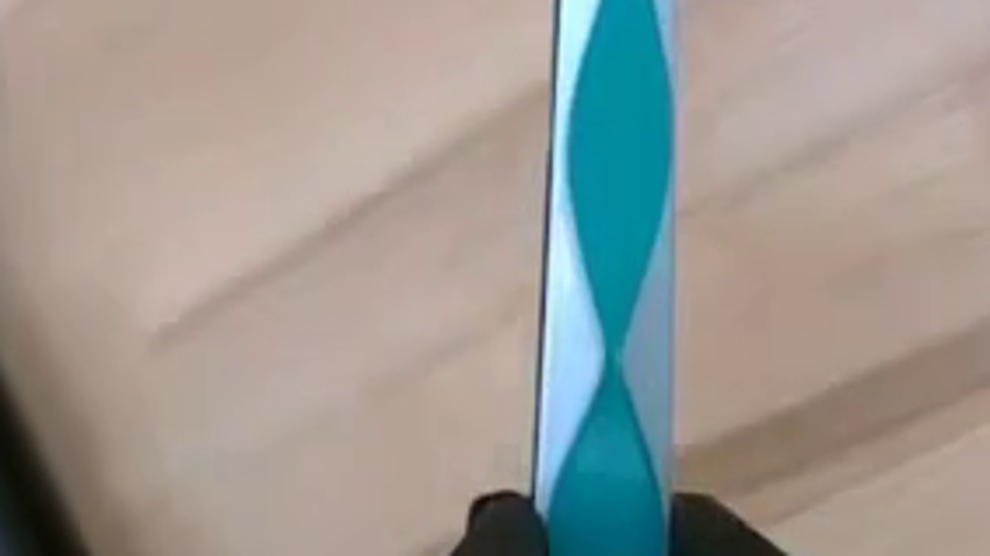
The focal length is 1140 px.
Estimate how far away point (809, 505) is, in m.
0.18
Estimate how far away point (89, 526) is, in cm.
20.0
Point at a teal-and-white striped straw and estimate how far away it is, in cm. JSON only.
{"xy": [603, 173], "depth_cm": 9.8}
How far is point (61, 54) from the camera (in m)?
0.20
